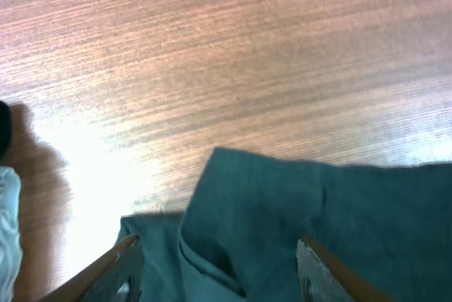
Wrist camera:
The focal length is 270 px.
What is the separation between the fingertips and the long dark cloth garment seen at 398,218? about 6.6 inches
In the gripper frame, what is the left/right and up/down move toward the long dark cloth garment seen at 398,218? 5.1 inches to the right; 2.3 inches down
